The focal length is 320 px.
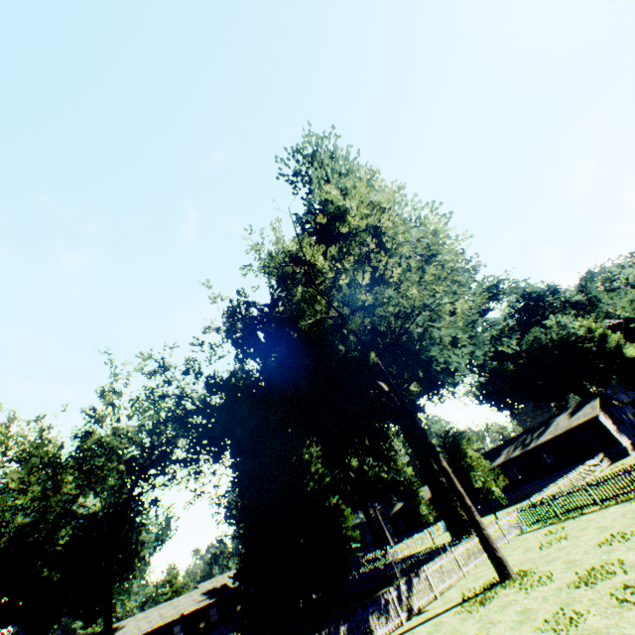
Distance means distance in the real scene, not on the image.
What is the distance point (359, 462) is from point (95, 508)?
148ft

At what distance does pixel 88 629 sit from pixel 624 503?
98859mm

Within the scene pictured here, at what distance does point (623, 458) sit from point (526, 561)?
94.0ft

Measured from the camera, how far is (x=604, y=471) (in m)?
30.2

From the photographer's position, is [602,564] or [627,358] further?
[627,358]

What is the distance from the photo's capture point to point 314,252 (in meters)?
17.2

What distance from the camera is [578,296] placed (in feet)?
181

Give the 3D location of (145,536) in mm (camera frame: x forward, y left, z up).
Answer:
(40938, 22196, -28208)

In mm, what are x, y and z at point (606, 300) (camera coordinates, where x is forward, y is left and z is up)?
(52938, -48223, 2895)

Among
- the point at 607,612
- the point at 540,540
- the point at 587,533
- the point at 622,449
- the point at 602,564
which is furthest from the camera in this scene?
the point at 622,449

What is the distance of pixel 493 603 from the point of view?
11.6 meters

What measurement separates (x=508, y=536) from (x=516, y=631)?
13.8m

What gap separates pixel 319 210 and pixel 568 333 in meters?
46.3

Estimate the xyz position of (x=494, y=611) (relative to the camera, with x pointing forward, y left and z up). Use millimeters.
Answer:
(10922, -6092, -10120)

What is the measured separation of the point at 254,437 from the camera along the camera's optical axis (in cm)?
2416

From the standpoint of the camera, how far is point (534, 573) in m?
12.7

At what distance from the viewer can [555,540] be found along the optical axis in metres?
15.9

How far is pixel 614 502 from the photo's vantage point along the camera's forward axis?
56.7 feet

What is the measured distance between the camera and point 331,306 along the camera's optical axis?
15977 mm

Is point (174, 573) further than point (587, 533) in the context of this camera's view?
Yes

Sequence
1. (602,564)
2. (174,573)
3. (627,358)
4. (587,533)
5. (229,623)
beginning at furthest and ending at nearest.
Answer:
(174,573) > (229,623) > (627,358) > (587,533) > (602,564)

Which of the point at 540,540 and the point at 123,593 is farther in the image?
the point at 123,593

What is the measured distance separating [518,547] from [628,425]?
32.9 meters
